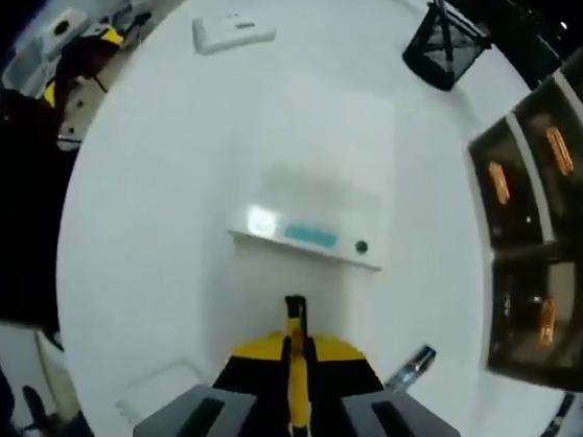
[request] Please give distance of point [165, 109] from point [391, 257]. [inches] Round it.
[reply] I get 9 in.
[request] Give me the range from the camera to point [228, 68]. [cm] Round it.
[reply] Depth: 18 cm.
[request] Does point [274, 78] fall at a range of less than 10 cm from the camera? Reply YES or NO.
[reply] NO
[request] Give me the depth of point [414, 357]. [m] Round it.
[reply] Estimated at 0.12 m.
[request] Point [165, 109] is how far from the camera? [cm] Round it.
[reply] Depth: 16 cm.
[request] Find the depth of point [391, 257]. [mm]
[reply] Point [391, 257] sits about 136 mm away.
